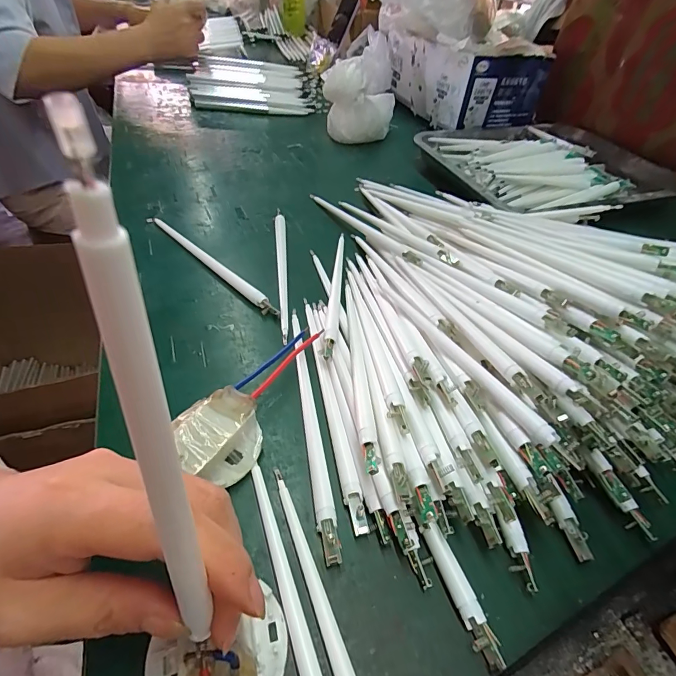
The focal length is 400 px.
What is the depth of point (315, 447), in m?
0.274
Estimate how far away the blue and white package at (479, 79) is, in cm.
73.2
